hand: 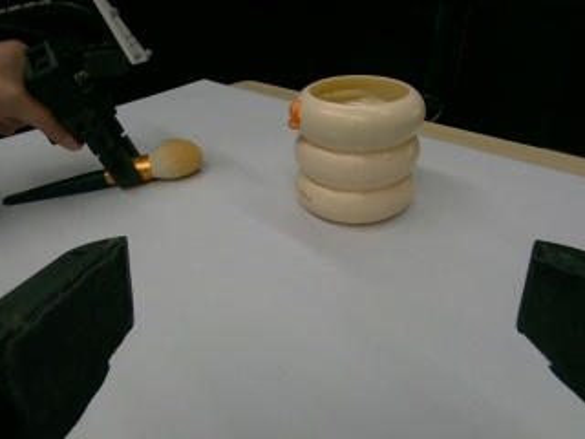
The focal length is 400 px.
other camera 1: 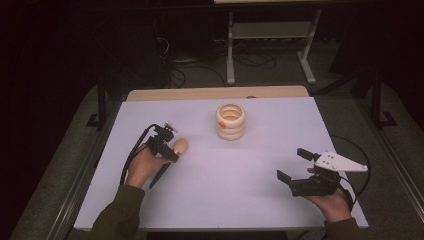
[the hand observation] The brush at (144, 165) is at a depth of 15.6 inches.
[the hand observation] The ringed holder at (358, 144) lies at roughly 11.2 inches from the camera.
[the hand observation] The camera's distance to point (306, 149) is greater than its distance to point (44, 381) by 9.9 inches.
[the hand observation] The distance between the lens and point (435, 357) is 8.7 inches.
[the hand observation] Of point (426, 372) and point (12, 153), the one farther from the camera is point (12, 153).
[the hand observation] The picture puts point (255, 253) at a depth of 12.0 inches.
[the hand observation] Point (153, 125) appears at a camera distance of 21.3 inches.
